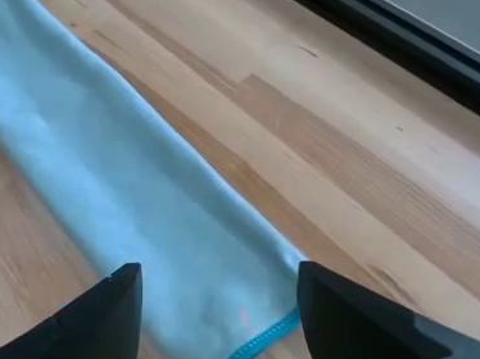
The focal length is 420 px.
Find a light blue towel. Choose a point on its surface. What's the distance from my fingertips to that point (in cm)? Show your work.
Where the fingertips would meet: at (225, 282), depth ≈ 10.9 cm
Light blue towel: at (141, 201), depth ≈ 25.6 cm
Ahead = object depth - fingertip depth = 25.6 - 10.9 = 14.7 cm
Right of the fingertips ≈ -3.7 cm
Down from the fingertips ≈ -2.4 cm
Total distance = √(ahead² + right² + down²) = √(14.7² + (-3.7)² + (-2.4)²) = 15.3 cm
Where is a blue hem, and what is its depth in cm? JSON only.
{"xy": [284, 327], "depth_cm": 21.4}
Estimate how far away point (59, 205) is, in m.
0.261
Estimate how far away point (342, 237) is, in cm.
23.4
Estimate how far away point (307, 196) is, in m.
0.247
